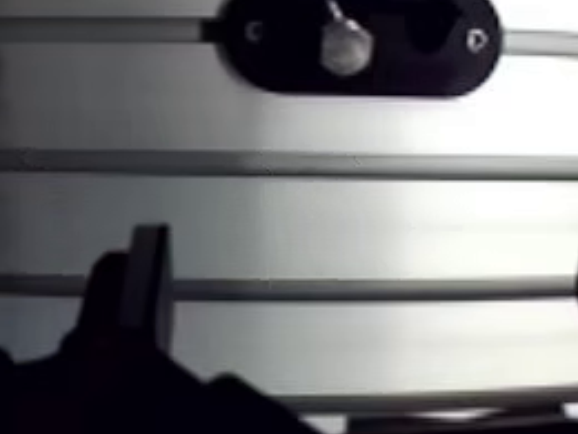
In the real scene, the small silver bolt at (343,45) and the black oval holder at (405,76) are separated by 51 millimeters, point to point.
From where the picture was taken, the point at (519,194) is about 334 millimeters away.
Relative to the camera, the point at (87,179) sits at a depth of 318 millimeters.
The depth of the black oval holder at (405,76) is 307 millimeters.
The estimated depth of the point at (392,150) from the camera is 325 millimeters.
